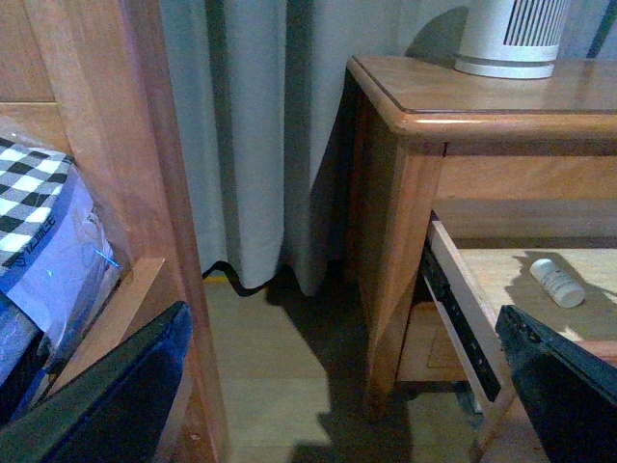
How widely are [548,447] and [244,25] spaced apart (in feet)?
2.14

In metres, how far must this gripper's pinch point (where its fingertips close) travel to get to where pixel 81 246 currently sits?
0.23

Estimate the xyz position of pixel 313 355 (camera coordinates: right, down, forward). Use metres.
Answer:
(0.011, 0.233, 0.757)

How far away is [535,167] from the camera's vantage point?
375mm

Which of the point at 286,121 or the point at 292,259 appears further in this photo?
the point at 292,259

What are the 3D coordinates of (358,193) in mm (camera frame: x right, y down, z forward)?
(89, -78, 687)

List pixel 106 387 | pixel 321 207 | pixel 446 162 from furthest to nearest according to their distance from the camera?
pixel 321 207 → pixel 446 162 → pixel 106 387

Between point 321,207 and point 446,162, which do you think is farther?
point 321,207

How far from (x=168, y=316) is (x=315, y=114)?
62.0 cm

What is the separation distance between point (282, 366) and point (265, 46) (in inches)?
22.24

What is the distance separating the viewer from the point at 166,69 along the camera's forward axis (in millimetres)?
324

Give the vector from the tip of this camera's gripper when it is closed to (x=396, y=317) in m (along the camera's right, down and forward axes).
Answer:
(0.103, 0.081, 0.387)

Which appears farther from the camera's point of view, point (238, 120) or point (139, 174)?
point (238, 120)

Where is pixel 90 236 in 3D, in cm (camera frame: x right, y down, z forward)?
(-15.5, 0.0, 27.2)

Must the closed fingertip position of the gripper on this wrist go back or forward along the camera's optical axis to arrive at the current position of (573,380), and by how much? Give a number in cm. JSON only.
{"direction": "back", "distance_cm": 2.5}

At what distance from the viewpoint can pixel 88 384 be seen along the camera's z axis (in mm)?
69

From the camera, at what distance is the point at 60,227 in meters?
0.24

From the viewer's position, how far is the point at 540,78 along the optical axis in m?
0.50

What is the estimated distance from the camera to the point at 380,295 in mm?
491

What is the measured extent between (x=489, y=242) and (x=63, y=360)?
45.4 centimetres

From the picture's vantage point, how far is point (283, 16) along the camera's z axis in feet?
2.06

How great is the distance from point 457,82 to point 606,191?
0.20 m

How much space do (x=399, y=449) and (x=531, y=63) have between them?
0.58 m

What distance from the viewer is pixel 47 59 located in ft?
0.82

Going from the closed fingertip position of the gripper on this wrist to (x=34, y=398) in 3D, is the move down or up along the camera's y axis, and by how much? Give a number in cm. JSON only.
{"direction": "down", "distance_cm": 7.1}

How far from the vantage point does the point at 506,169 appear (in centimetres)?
37.7

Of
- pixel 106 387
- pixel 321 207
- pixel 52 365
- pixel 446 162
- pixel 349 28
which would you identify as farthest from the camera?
pixel 321 207
